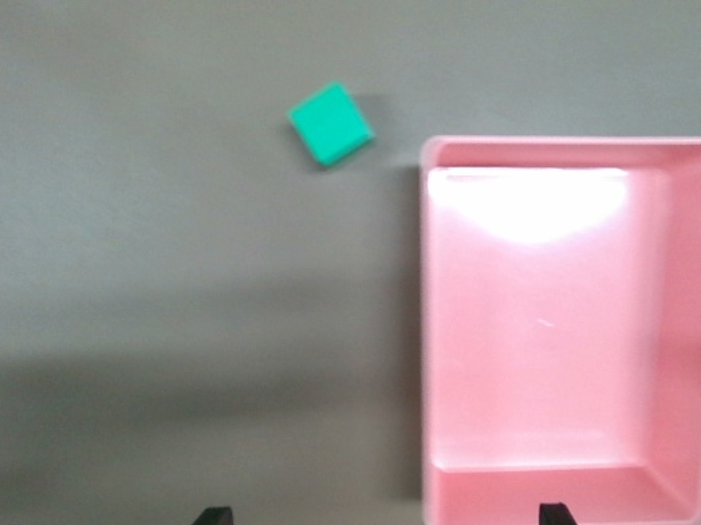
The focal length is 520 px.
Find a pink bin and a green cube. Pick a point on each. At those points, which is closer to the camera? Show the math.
Pink bin: at (581, 268), depth ≈ 50.0 cm
Green cube: at (327, 119), depth ≈ 41.7 cm
Compare the depths: 41.7 < 50.0
Closer to the camera: green cube
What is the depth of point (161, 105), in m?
0.46
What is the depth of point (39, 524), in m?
0.52
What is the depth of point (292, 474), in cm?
52.5
